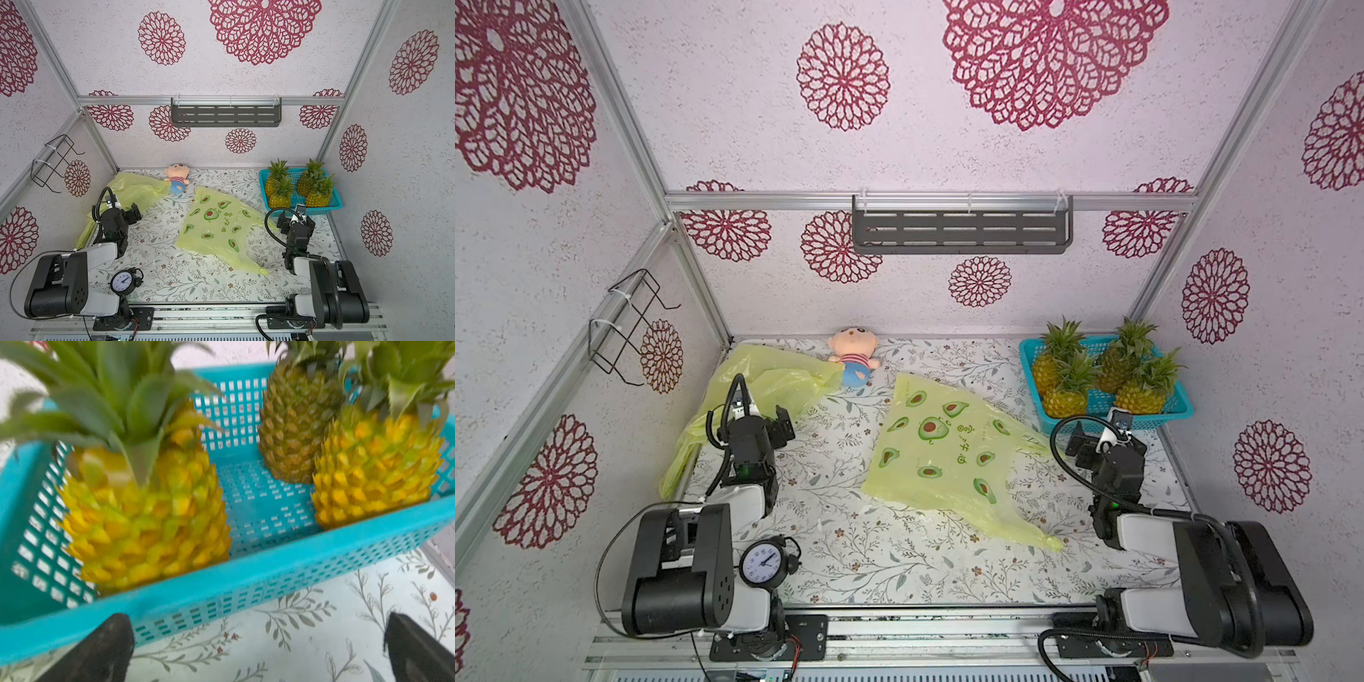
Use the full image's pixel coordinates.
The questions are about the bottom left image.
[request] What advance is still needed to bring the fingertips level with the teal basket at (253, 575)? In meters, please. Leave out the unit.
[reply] 0.028
